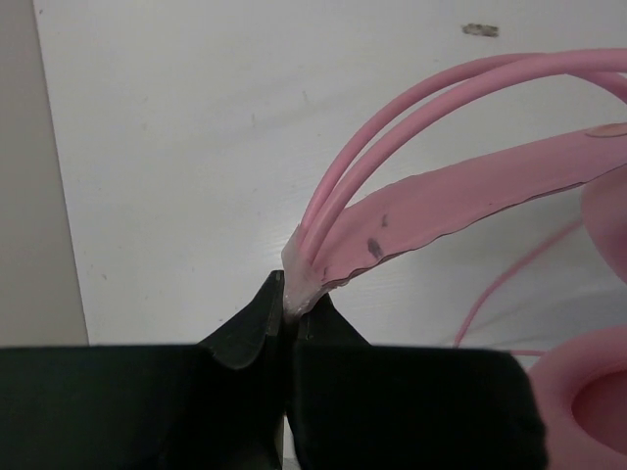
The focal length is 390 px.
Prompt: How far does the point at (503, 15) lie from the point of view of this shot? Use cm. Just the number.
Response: 33.9

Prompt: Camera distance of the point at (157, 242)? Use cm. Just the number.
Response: 47.3

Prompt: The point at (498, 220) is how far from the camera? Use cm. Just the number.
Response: 34.4

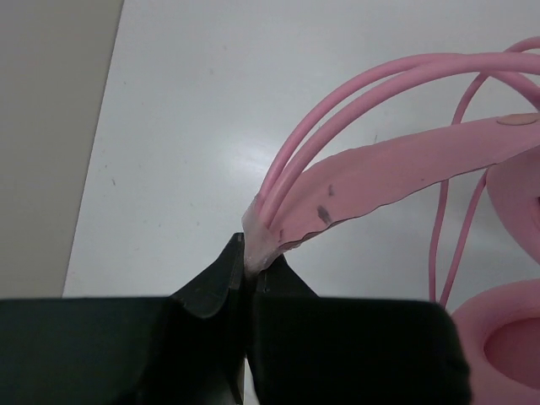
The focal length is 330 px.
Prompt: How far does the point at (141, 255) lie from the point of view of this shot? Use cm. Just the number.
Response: 45.2

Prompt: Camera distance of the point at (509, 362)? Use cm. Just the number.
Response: 17.1

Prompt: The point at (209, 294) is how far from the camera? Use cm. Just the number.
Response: 8.2

